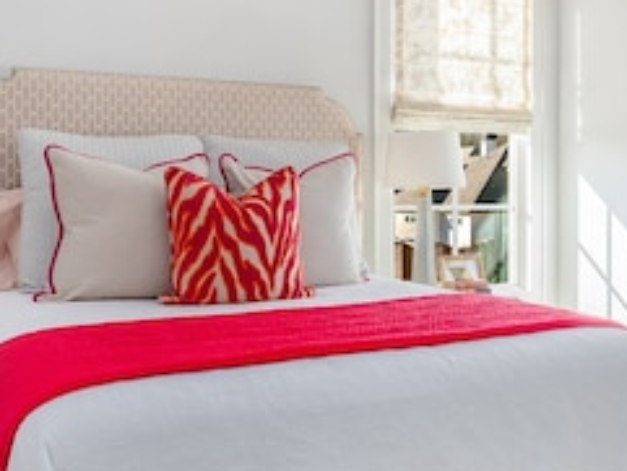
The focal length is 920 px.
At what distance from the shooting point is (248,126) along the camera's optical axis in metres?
3.87

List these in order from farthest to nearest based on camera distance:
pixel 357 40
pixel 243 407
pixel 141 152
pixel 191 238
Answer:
pixel 357 40 > pixel 141 152 > pixel 191 238 > pixel 243 407

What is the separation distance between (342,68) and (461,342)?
228 cm

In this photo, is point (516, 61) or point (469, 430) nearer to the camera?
point (469, 430)

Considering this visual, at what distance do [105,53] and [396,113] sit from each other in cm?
126

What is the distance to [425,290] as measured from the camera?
3077 mm

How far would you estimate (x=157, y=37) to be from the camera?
3785 millimetres

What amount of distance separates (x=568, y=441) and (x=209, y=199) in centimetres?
141

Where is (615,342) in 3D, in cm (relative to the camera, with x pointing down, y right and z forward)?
(26, 72, 215)

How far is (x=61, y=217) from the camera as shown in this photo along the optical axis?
10.1 ft

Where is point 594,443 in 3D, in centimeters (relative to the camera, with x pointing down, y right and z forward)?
(47, 64, 205)

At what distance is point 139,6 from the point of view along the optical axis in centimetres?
375

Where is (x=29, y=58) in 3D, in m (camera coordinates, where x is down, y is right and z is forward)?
(-0.66, -1.02, 3.62)

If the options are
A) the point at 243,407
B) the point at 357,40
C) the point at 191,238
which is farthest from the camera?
the point at 357,40

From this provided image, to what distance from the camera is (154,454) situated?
1667 mm

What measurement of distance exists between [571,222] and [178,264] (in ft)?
7.52

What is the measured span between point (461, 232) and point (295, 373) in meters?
2.76

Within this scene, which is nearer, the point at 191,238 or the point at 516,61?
the point at 191,238

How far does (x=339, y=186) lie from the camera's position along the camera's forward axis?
3418mm

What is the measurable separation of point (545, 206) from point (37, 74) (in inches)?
93.8

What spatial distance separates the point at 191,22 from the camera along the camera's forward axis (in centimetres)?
383

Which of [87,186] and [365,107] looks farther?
[365,107]

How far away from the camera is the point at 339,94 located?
4.11m
